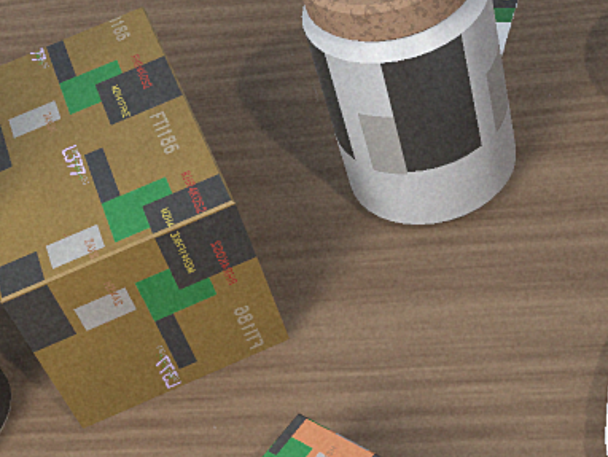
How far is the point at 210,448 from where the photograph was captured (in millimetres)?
438

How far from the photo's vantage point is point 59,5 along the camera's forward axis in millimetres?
645

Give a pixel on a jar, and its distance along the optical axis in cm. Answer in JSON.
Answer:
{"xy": [409, 61], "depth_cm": 42.3}

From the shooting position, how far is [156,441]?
44.6 centimetres

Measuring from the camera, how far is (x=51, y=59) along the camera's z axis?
488 millimetres

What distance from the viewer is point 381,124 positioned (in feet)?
1.46

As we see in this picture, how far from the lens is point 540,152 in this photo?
1.632 feet
